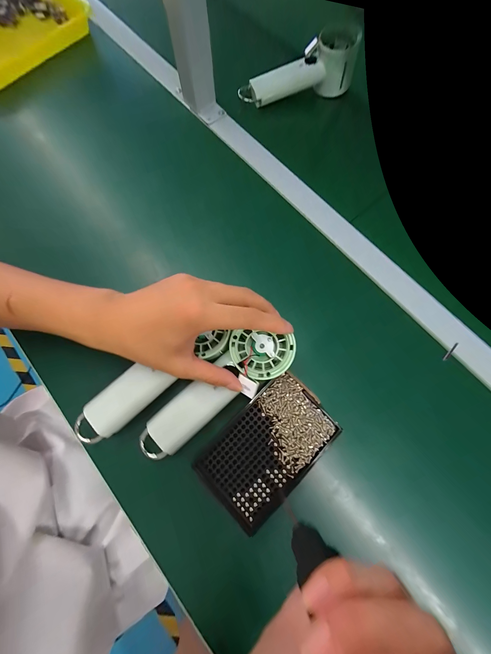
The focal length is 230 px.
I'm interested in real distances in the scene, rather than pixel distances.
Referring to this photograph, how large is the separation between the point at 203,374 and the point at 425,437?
1.511 ft

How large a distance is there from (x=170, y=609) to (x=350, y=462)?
0.871 meters

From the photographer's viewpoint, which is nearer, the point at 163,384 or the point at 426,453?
the point at 163,384

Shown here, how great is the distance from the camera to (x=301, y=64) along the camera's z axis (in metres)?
0.355

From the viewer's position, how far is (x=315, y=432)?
9.52 inches

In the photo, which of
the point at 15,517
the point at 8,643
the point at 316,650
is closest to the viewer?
the point at 316,650

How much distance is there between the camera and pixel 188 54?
13.47 inches

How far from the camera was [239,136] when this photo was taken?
42.1 cm

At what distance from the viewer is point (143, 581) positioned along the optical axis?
29.8cm

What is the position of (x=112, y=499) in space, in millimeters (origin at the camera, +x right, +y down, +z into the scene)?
(-177, 229, 309)

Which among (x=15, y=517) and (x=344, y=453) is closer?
(x=15, y=517)

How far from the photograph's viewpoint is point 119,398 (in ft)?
0.779

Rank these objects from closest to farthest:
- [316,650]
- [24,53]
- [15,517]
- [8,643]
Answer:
[316,650]
[8,643]
[15,517]
[24,53]

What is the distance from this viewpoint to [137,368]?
0.239m

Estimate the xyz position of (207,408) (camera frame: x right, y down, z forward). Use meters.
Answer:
(-0.039, 0.084, 0.238)

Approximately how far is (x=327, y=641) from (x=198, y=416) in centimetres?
16.8

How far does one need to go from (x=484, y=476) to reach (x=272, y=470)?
369 millimetres

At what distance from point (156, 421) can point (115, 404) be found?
0.146 feet

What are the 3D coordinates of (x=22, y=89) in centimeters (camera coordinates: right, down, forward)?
(-37.6, -40.0, 39.1)

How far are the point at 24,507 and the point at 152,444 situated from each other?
141 mm

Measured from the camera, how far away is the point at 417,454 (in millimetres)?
422

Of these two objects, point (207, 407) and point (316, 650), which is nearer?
point (316, 650)

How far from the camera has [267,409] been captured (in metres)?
0.253
